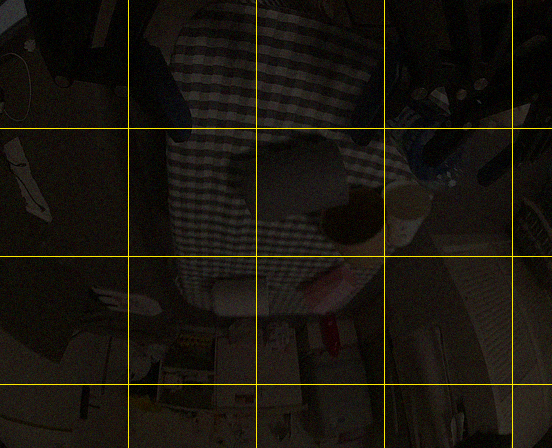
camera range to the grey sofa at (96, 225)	0.587m
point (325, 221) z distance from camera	0.310m
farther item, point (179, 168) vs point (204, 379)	point (204, 379)
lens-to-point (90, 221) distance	0.572m
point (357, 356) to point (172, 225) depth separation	1.456m
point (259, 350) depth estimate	1.838m
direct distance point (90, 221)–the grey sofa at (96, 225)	0.024m
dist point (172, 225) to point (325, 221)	0.221m
